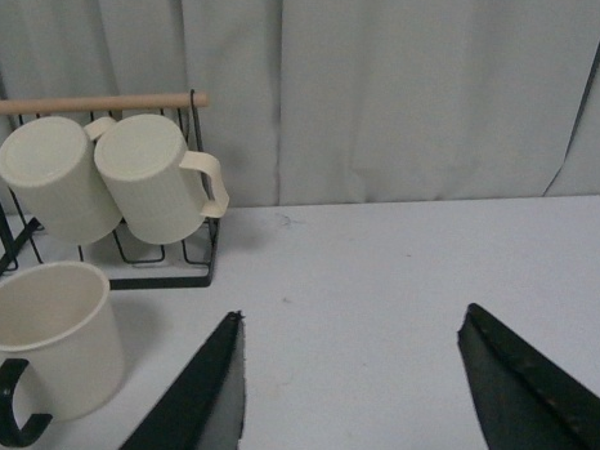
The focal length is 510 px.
1. Tell me the along-axis distance from the gripper's tips to the cup located at x=45, y=322.
1. 23.5 centimetres
2. 15.9 centimetres
3. 10.8 centimetres
1
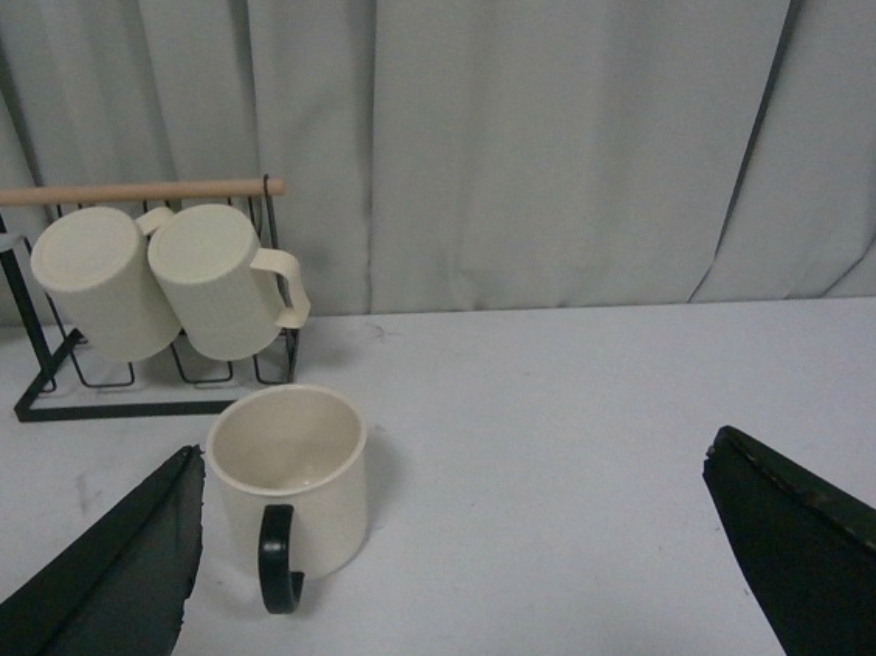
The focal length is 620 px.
2. Tell me the along-axis distance from the gripper's tips to the cup located at x=284, y=450.
1. 24.7 centimetres
2. 99.9 centimetres
3. 12.3 centimetres
4. 49.7 centimetres
1
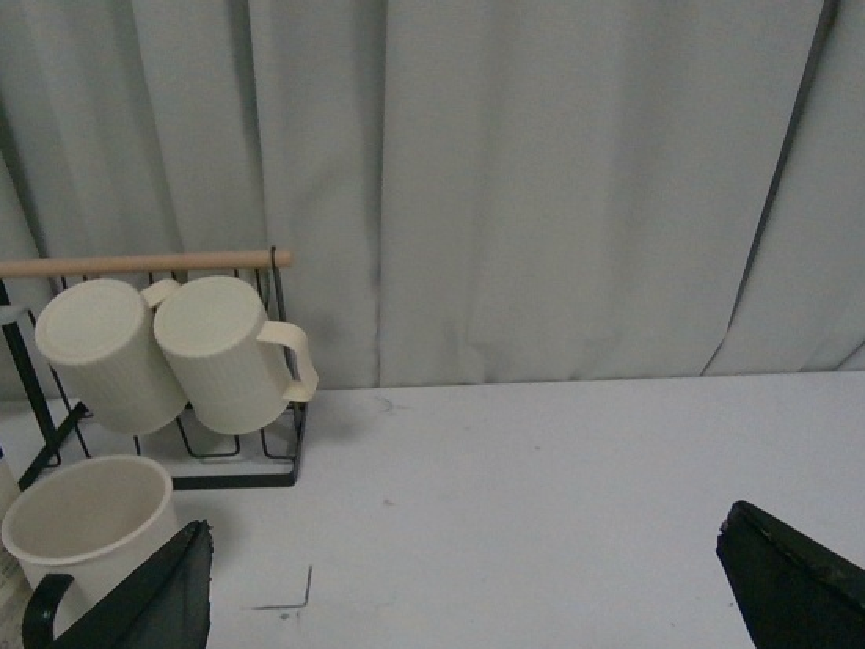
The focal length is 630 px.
3. Tell me the along-axis distance from the gripper's tips to the cup located at x=217, y=337.
1. 14.5 centimetres
2. 30.0 centimetres
3. 7.0 centimetres
4. 62.1 centimetres
2
